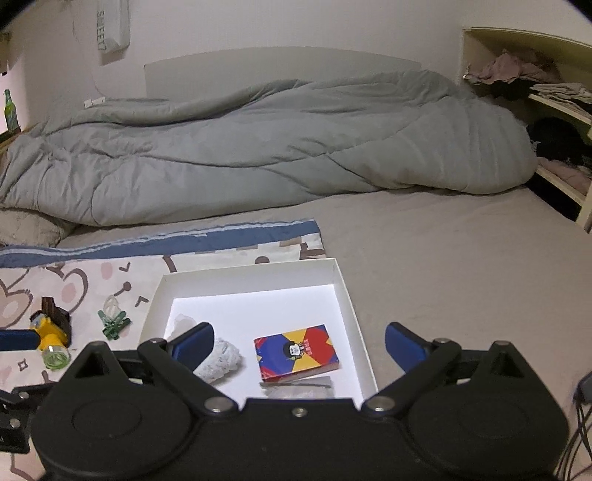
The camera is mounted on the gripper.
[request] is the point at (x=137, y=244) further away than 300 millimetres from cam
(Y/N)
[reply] Y.
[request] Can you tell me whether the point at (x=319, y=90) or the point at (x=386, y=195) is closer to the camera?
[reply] point at (x=386, y=195)
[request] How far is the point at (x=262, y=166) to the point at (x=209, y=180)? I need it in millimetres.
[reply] 125
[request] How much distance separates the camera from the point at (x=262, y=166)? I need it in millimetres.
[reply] 608
